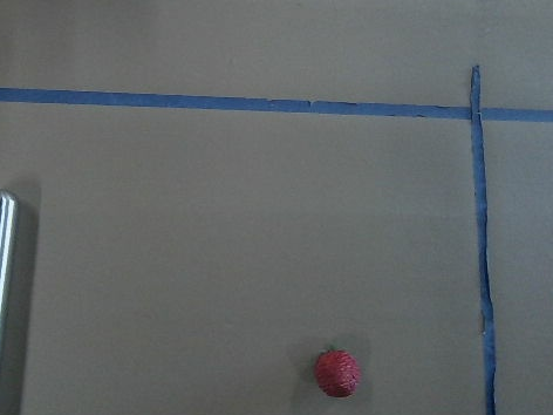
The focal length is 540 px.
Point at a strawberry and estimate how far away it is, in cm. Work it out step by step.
Location: (335, 371)
Edge pixels: (337, 349), (337, 396)
Size in the image = 396 - 349 = 47 px
True size ~ 3.0 cm
Distance from the camera = focal length * true size / size in the image = 540 * 3.0 / 47 = 34.5 cm
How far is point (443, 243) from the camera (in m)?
0.411
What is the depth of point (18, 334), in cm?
36.4
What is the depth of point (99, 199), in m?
0.383
